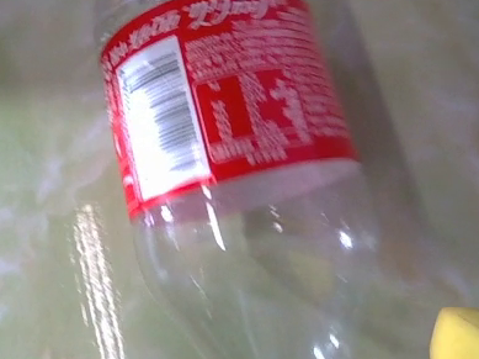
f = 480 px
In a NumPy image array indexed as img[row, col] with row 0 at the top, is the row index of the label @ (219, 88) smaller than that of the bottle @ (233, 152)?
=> yes
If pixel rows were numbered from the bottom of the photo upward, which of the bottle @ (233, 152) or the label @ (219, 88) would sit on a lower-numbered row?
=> the bottle
